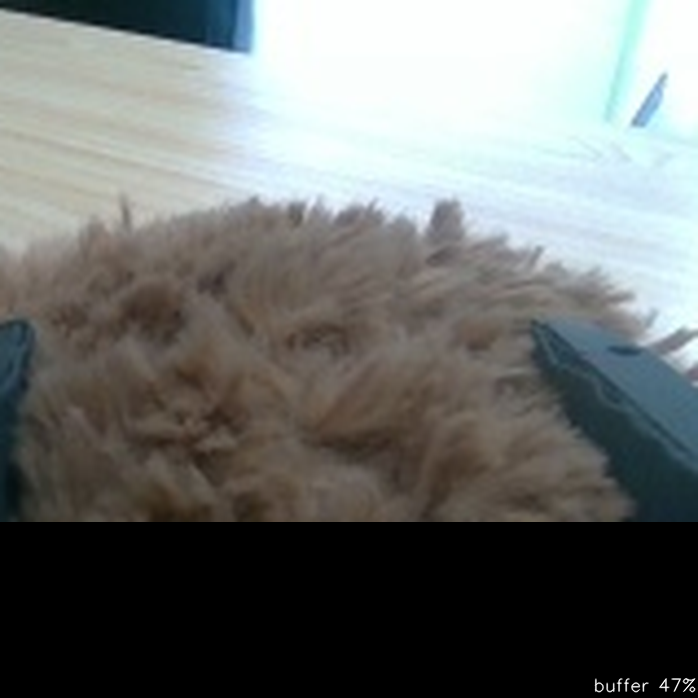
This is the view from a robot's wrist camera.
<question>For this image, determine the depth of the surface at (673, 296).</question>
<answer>It's roughly 343 millimeters from the lens.</answer>
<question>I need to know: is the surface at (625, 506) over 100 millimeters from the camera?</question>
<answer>Nope</answer>
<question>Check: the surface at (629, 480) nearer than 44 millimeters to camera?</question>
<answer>Nope</answer>
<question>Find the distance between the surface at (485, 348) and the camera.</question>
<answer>Its depth is about 107 millimeters.</answer>
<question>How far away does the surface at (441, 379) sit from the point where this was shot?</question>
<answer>Looks like 96 millimeters.</answer>
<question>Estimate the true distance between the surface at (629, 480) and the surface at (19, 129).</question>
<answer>Approximately 392 millimeters.</answer>
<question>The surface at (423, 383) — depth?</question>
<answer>95 millimeters, roughly.</answer>
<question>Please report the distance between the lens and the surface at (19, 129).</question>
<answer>About 428 millimeters.</answer>
